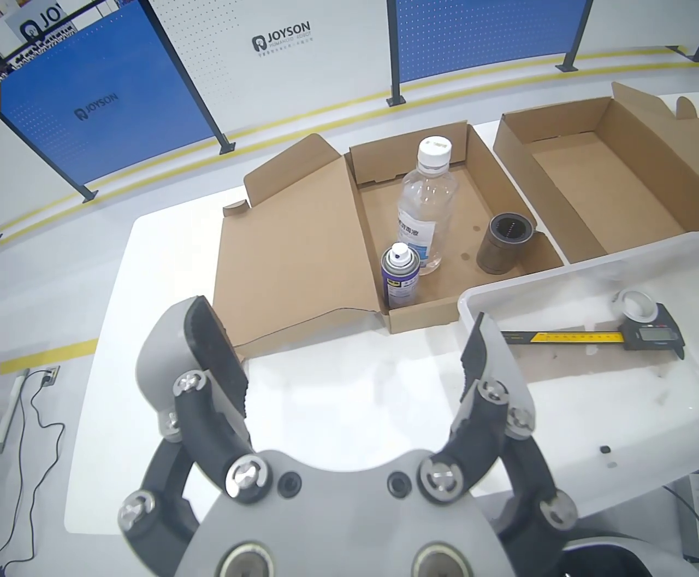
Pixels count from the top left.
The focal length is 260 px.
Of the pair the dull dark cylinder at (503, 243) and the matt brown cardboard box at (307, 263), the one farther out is the matt brown cardboard box.
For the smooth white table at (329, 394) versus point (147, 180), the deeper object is point (147, 180).
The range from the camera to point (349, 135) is 202.6cm.
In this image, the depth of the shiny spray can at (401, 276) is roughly 28.9cm.
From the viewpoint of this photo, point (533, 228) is 30.9cm away.
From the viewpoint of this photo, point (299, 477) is 6.1cm away.
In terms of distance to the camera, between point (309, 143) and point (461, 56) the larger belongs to point (461, 56).
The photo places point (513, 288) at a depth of 26.7cm.
